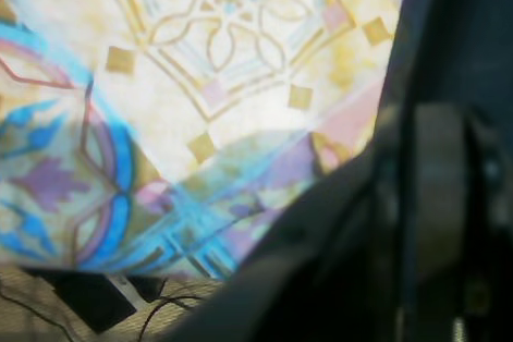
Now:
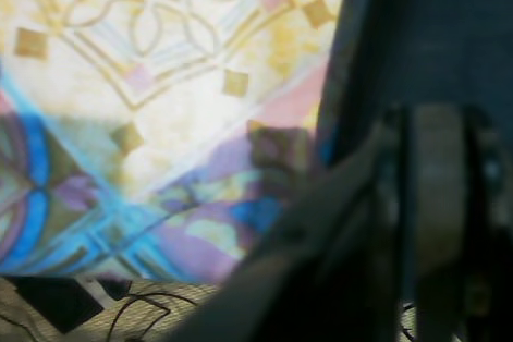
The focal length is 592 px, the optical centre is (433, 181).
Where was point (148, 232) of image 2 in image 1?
[217, 235]
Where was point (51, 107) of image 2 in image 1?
[136, 118]
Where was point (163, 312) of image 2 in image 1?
hidden
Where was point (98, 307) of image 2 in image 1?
[131, 309]
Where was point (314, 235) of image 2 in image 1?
on the gripper
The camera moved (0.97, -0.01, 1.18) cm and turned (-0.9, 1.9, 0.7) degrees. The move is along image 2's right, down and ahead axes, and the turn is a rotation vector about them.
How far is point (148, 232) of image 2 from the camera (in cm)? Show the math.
Match in image 1: (217, 235)
Lens distortion: small
Corrected for the turn = (217, 235) rotated by (0.9, -1.9, -0.7) degrees = (195, 229)
Disparity in x = 195 − 148 = 47 px
Pixels from centre = 195 − 433 = -238 px
Depth = (focal length × move right − pixels from centre × move ahead) ÷ disparity = (592 × 0.97 − (-238) × 1.18) ÷ 47 = (574.24 − (-280.84)) ÷ 47 = 855.08 ÷ 47 = 18.2 cm
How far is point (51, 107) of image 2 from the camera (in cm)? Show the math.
Match in image 1: (136, 118)
Lens distortion: small
Corrected for the turn = (136, 118) rotated by (0.9, -1.9, -0.7) degrees = (110, 111)
Disparity in x = 110 − 51 = 59 px
Pixels from centre = 110 − 433 = -323 px
Depth = (focal length × move right − pixels from centre × move ahead) ÷ disparity = (592 × 0.97 − (-323) × 1.18) ÷ 59 = (574.24 − (-381.14)) ÷ 59 = 955.38 ÷ 59 = 16.2 cm
